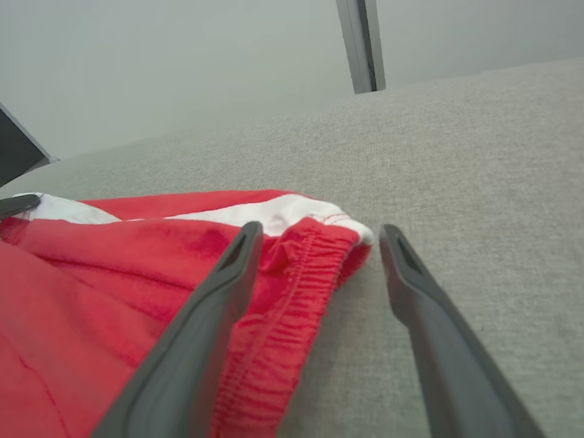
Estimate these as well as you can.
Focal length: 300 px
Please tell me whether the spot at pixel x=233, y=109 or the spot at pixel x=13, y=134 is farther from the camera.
the spot at pixel x=13, y=134
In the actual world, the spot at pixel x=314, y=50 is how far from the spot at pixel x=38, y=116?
782 millimeters
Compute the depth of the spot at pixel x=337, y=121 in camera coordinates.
267 millimeters
